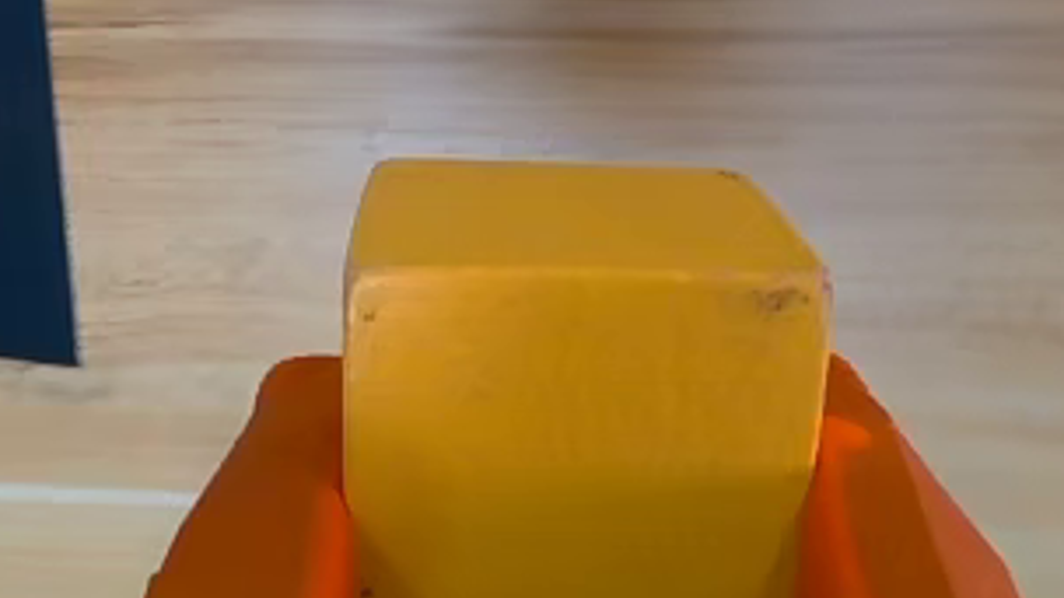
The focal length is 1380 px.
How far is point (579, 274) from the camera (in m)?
0.118
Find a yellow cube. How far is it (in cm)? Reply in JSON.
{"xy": [582, 344], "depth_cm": 11.9}
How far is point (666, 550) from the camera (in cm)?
12.6
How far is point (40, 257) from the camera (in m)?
0.268
